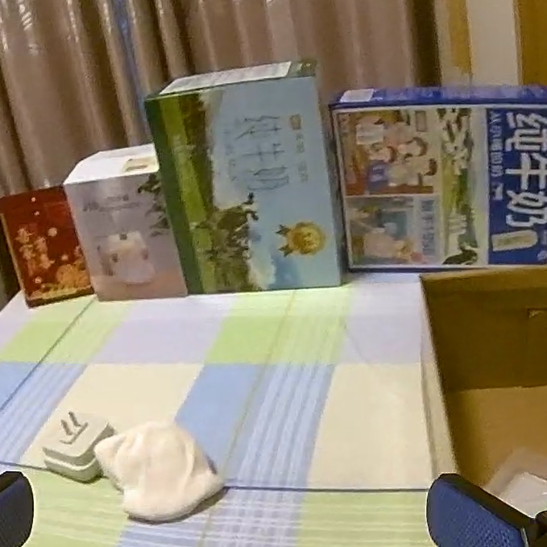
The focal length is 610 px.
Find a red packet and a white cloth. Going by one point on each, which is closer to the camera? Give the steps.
Red packet: at (41, 239), depth ≈ 79.9 cm
White cloth: at (158, 465), depth ≈ 49.3 cm
Comparison: 49.3 < 79.9
Closer to the camera: white cloth
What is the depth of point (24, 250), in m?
0.804
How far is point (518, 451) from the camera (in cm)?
46.7
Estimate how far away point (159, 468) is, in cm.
49.2
